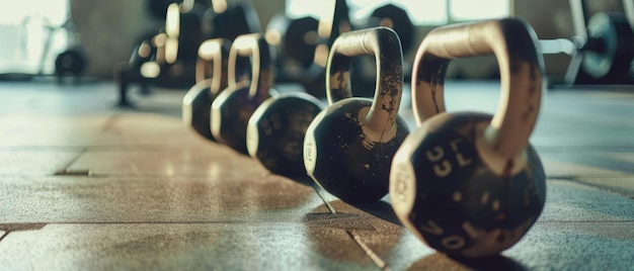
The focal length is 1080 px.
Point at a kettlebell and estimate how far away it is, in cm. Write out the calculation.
Position in the image: (473, 150)
Endpoints: (457, 255), (489, 20)
Size in pixels = √((489 − 457)² + (255 − 20)²) = 237 px
Real size ≈ 27.9 cm
Distance = focal length × real size ÷ size in pixels = 1080 × 27.9 ÷ 237 = 127.1 cm
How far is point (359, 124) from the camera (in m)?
1.614
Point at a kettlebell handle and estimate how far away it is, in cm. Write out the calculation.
Position in the image: (510, 72)
Endpoints: (423, 39), (539, 107)
Size in pixels = √((539 − 423)² + (107 − 39)²) = 134 px
Real size ≈ 15.3 cm
Distance = focal length × real size ÷ size in pixels = 1080 × 15.3 ÷ 134 = 123.3 cm
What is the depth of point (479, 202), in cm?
125.2
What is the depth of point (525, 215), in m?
1.279
